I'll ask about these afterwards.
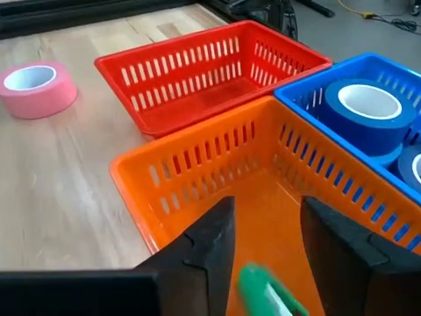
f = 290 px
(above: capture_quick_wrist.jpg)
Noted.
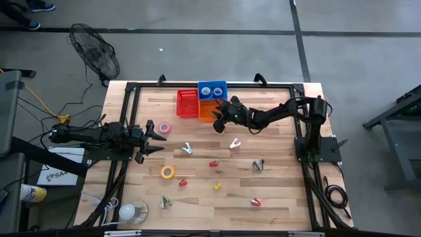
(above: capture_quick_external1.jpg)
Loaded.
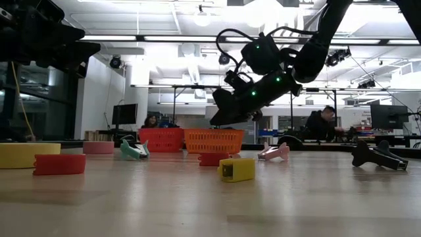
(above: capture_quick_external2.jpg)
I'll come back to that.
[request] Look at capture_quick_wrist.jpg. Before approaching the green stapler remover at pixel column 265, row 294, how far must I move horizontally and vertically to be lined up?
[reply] left: 0.0 cm and down: 5.6 cm
